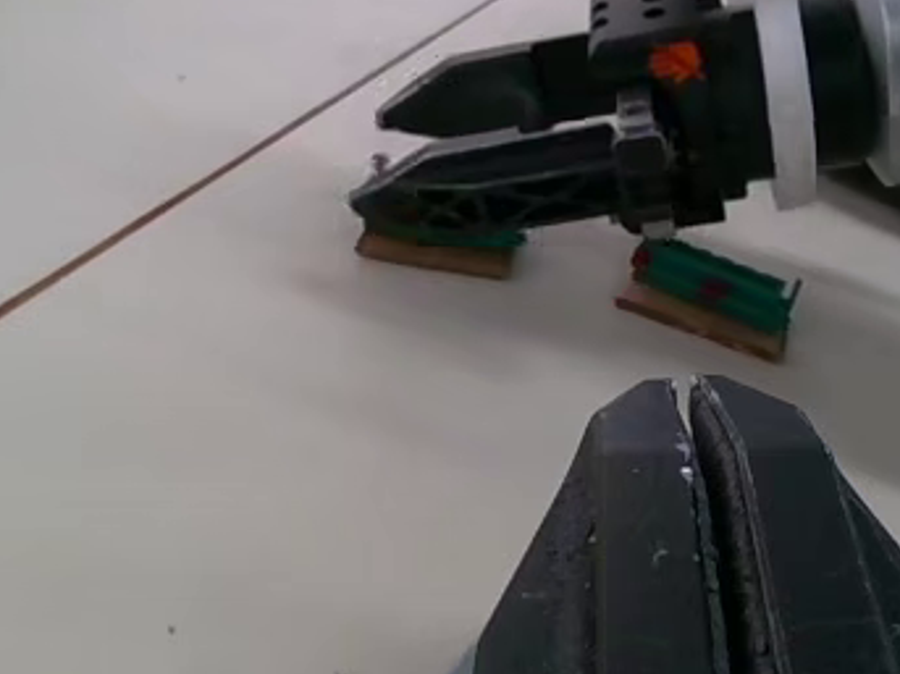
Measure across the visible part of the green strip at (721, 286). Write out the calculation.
Actual size ≈ 4.5 cm
Edges: (640, 257), (791, 311)
Size in the image = √((791 - 640)² + (311 - 257)²) = 160 px
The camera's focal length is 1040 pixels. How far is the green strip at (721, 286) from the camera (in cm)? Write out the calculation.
Distance = focal length × actual size / size in the image = 1040 × 4.5 / 160 = 29.2 cm
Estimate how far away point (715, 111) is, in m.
0.263
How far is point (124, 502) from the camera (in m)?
0.214
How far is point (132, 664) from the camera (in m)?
0.187
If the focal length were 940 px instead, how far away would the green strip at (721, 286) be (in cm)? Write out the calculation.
Distance = focal length × actual size / size in the image = 940 × 4.5 / 160 = 26.4 cm
